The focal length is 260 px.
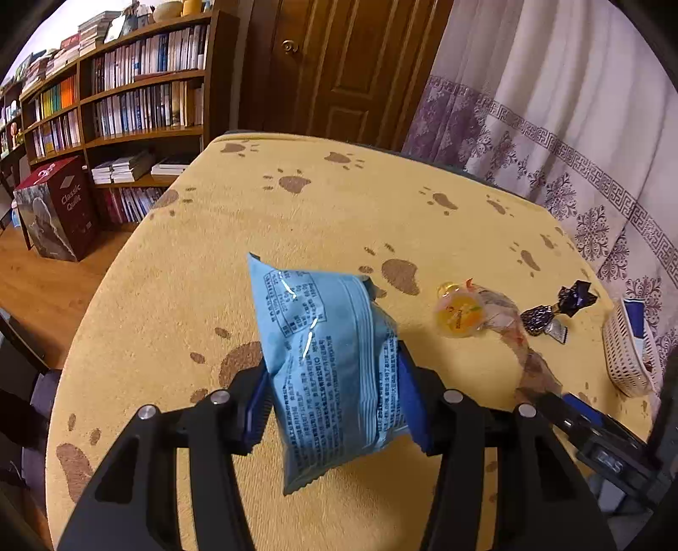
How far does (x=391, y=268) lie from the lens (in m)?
0.244

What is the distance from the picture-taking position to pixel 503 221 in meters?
0.380

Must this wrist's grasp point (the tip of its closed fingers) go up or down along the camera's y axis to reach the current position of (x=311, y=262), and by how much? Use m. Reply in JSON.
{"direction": "up", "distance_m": 0.050}

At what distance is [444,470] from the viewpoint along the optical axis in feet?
0.156

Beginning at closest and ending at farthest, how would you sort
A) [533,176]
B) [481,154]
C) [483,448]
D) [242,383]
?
[483,448]
[242,383]
[533,176]
[481,154]

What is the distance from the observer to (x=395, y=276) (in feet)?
0.780

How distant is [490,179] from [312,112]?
0.826 metres

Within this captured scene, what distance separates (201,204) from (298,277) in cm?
21.6

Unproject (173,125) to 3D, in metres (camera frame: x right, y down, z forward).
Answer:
(-0.731, -0.690, 0.844)

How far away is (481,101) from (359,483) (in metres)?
0.992

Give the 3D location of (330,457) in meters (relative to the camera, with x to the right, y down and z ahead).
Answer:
(-0.002, 0.072, 0.088)

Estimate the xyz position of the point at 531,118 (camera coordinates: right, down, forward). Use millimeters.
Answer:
(585, -486, 502)

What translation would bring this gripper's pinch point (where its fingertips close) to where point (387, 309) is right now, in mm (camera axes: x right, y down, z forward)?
(42, -11, 81)

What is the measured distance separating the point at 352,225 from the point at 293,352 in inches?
7.98

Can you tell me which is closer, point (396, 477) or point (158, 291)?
point (396, 477)

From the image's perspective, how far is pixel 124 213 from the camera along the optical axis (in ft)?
3.694

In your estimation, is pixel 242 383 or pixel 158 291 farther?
pixel 158 291

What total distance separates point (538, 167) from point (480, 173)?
22.2 cm

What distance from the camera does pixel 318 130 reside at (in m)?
1.097

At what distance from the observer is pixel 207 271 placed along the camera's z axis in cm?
19.9

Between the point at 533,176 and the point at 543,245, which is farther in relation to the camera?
the point at 533,176

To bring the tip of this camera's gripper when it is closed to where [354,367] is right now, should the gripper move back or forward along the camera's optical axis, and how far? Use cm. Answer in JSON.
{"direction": "back", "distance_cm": 3.4}

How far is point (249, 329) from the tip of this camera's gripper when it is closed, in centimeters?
7.7

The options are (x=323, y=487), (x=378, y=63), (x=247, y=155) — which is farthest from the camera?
(x=378, y=63)

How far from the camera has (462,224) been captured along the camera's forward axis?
33.3cm

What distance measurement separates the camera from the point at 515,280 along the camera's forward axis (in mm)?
280

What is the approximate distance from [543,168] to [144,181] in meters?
1.619
